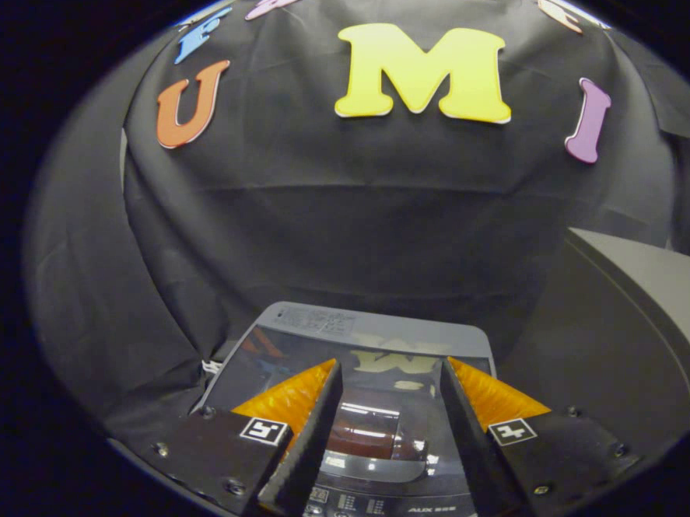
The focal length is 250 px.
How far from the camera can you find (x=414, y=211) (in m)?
0.53

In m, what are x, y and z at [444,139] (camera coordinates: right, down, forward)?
(0.187, -0.280, 0.424)

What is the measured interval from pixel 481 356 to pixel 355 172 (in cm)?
45.9

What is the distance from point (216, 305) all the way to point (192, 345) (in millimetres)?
279

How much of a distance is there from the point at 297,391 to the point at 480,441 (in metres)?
0.09

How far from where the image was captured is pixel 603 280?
0.12 metres

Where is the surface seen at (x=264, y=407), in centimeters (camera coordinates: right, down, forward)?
(-4.1, 7.5, 8.9)

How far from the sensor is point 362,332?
32.3 cm

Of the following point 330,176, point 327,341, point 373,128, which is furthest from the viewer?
point 330,176

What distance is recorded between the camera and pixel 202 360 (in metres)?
0.95

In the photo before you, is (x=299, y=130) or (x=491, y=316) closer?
(x=299, y=130)

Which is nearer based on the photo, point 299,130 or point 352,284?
point 299,130

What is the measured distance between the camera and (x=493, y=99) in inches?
13.25

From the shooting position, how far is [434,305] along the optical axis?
66.3cm

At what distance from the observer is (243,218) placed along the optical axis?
64.7 cm

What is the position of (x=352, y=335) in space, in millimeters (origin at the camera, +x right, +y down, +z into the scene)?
(7, 117, 321)

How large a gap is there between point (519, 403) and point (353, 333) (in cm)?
26.3

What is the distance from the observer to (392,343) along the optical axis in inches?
11.89

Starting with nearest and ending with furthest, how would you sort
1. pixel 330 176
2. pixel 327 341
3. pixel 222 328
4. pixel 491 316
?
pixel 327 341 → pixel 330 176 → pixel 491 316 → pixel 222 328

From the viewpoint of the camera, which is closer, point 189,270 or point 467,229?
point 467,229

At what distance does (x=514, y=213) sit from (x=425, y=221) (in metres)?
0.21

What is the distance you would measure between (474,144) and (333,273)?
50.1 centimetres

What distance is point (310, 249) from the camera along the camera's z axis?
65.1 cm
